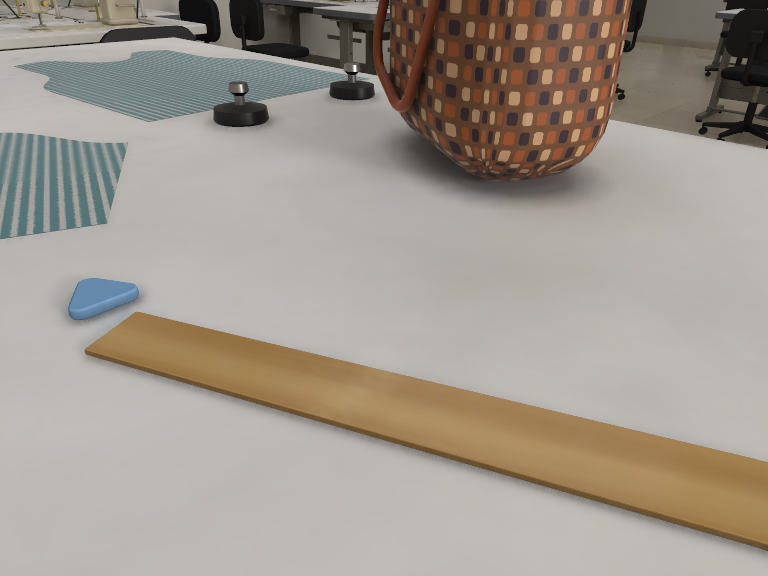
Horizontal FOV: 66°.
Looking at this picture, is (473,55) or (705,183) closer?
(473,55)

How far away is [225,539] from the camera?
23.5 cm

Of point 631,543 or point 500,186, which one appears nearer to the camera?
point 631,543

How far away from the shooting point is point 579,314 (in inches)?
15.31

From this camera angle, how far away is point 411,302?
398 mm

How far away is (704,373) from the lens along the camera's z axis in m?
0.335

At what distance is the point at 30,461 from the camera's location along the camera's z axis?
0.269 m

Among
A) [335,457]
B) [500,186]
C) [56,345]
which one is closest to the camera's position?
[335,457]

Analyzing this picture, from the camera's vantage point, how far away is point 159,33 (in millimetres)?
2182

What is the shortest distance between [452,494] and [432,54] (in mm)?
441

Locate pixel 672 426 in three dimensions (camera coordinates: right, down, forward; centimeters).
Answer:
(14.4, 6.9, 29.7)

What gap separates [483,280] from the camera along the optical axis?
427mm

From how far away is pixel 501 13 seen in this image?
0.489 metres

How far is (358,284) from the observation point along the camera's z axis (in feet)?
1.375

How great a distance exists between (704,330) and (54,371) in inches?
15.22

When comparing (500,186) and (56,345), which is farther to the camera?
(500,186)

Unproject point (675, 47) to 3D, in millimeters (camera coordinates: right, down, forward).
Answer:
(4149, -3423, 8457)

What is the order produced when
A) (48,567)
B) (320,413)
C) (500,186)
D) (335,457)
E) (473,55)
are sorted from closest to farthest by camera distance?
(48,567) → (335,457) → (320,413) → (473,55) → (500,186)

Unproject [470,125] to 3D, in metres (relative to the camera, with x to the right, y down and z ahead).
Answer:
(0.079, -0.149, 0.545)

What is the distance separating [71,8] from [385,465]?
4116mm

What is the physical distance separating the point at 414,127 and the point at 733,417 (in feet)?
1.592

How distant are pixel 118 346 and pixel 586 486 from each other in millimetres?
260

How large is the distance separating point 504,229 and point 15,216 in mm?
421
